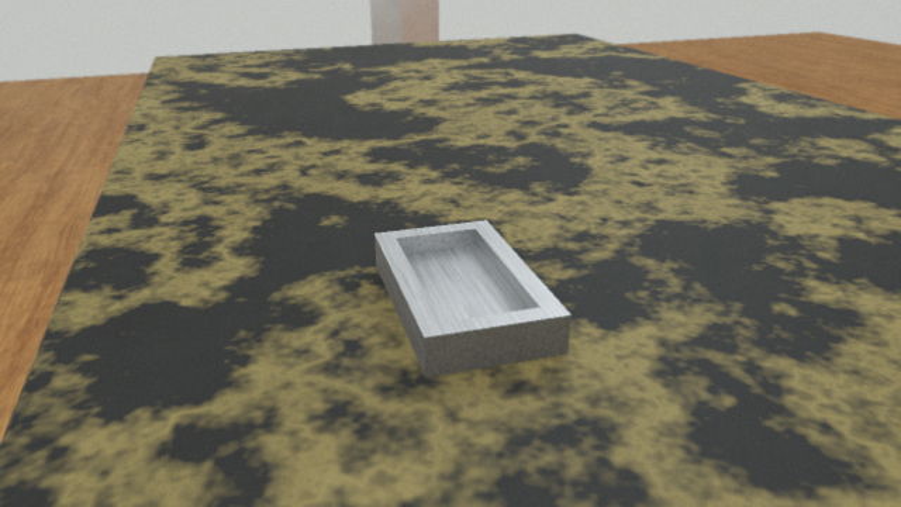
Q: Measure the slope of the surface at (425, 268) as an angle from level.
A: 0°
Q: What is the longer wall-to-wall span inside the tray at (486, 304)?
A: 76 millimeters
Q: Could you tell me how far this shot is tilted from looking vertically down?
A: 66°
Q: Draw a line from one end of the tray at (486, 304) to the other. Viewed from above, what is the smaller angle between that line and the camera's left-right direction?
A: 74°
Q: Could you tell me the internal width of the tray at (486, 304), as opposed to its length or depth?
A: 36 millimeters
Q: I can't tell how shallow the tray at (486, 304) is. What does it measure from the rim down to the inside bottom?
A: 8 millimeters
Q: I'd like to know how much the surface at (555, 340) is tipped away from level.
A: 90°
